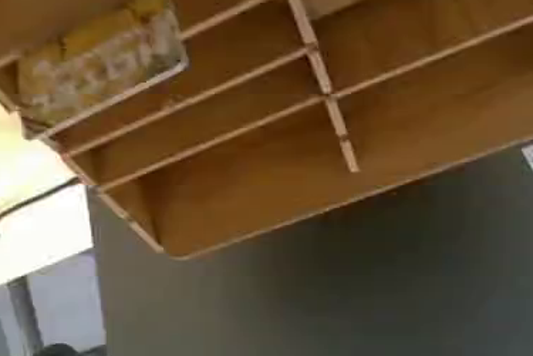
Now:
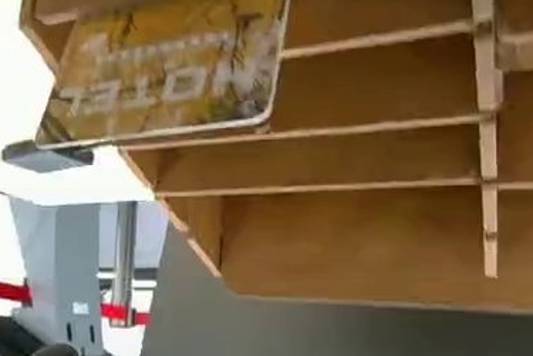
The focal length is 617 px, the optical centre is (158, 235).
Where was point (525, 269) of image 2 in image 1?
[377, 160]
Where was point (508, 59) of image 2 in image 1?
[310, 9]
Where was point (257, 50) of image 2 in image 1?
[162, 31]
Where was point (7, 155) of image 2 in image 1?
out of view
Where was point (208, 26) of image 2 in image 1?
[121, 29]
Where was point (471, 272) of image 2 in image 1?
[342, 175]
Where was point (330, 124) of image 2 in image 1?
[213, 85]
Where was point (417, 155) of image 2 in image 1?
[276, 95]
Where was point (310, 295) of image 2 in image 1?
[235, 235]
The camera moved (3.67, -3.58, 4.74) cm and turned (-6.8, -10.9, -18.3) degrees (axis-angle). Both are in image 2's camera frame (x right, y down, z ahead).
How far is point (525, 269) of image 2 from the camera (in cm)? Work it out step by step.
Same point in image 1: (377, 160)
Lens distortion: small
Without the rotation = (377, 160) rotated by (6.8, 10.9, 18.3) degrees = (550, 176)
Shift in y = 176 - 269 = -93 px
Pixels from centre = 176 - 235 = -59 px
Depth = (focal length · move down - pixels from centre · move ahead) / shift = (617 · (-3.58) - (-59) · 4.74) / (-93) = (-2208.86 - (-279.66)) / (-93) = -1929.2 / (-93) = 20.7 cm
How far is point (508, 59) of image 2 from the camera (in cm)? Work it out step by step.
Same point in image 1: (310, 9)
Lens distortion: small
Without the rotation = (310, 9) rotated by (6.8, 10.9, 18.3) degrees = (539, -11)
Shift in y = -11 - 59 = -70 px
Pixels from centre = -11 - 235 = -246 px
Depth = (focal length · move down - pixels from centre · move ahead) / shift = (617 · (-3.58) - (-246) · 4.74) / (-70) = (-2208.86 - (-1166.04)) / (-70) = -1042.82 / (-70) = 14.9 cm
